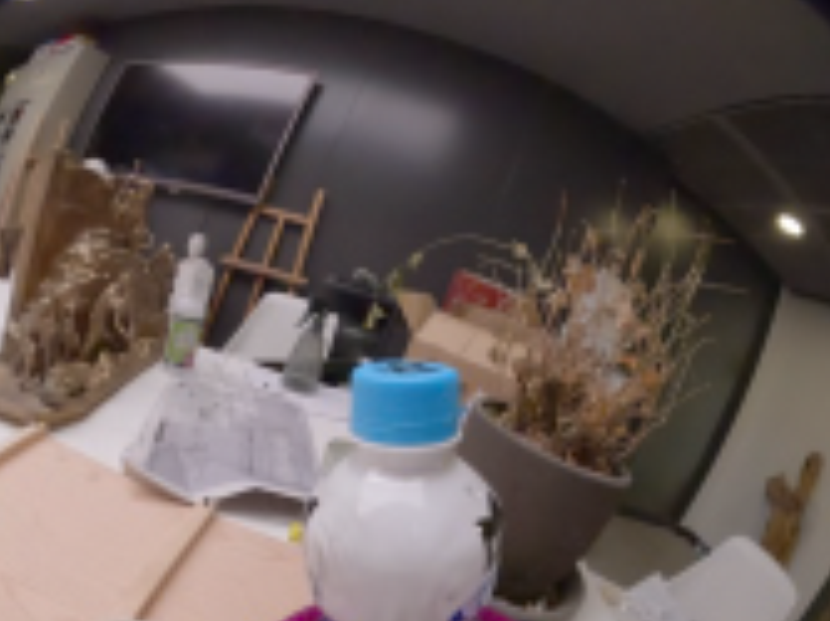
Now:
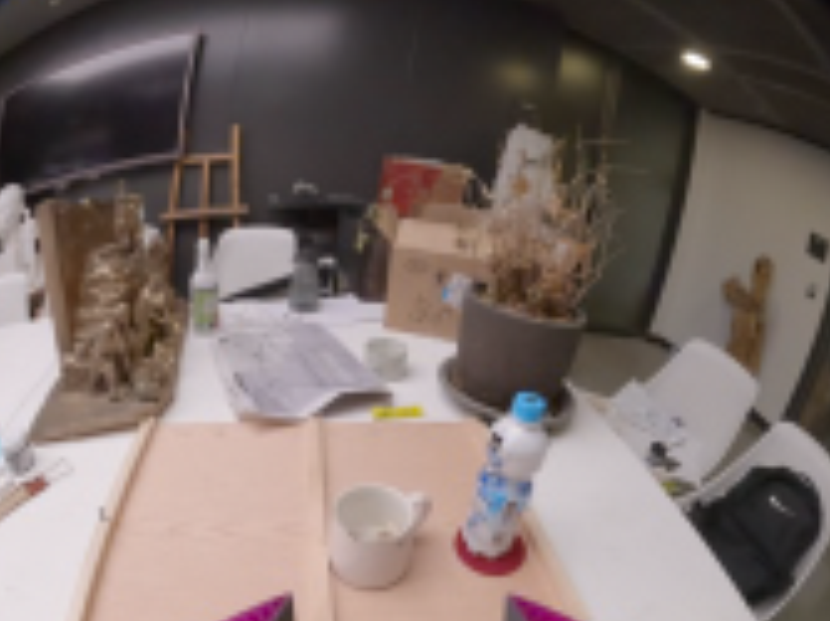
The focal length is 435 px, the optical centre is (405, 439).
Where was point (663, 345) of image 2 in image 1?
[692, 541]
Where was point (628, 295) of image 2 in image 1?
[669, 482]
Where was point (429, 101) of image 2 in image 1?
[518, 225]
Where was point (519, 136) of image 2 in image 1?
[602, 280]
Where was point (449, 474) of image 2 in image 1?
out of view
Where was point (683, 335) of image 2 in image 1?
[718, 533]
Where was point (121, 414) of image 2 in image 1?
[17, 405]
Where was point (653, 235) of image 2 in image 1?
[709, 422]
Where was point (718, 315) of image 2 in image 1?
[756, 514]
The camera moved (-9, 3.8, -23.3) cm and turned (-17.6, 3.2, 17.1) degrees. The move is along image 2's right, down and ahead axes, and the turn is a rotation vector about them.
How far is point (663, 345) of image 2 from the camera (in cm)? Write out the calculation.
Same point in image 1: (692, 541)
Lens distortion: too large to triangulate
Depth by eye ≈ 372.3 cm
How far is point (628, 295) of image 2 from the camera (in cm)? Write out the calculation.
Same point in image 1: (669, 482)
Lens distortion: too large to triangulate
Depth by eye ≈ 352.8 cm
